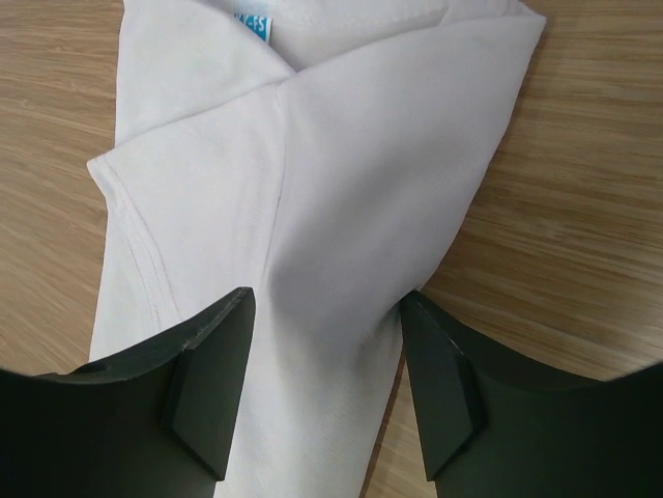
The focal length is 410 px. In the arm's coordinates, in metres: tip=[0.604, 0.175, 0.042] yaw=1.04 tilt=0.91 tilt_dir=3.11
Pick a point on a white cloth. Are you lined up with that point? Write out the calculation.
White cloth: pixel (318, 186)
Going straight down, the gripper lands at: (328, 296)
Offset right in the image ~ -0.002 m
Offset up in the image ~ 0.041 m
Image right, in the arm's axes = (cos(yaw), sin(yaw)) = (cos(1.04), sin(1.04)) = (0.506, 0.862)
Image up, in the arm's axes = (-sin(yaw), cos(yaw)) = (-0.862, 0.506)
Move = offset right * image right + offset up * image up = -0.002 * (0.506, 0.862) + 0.041 * (-0.862, 0.506) = (-0.036, 0.019) m
New position = tip + move = (0.604, 0.175) + (-0.036, 0.019) = (0.568, 0.194) m
Length of the move = sqrt((-0.036)**2 + 0.019**2) = 0.041 m
Lined up (within 0.02 m)? 0.041 >= 0.02, so no
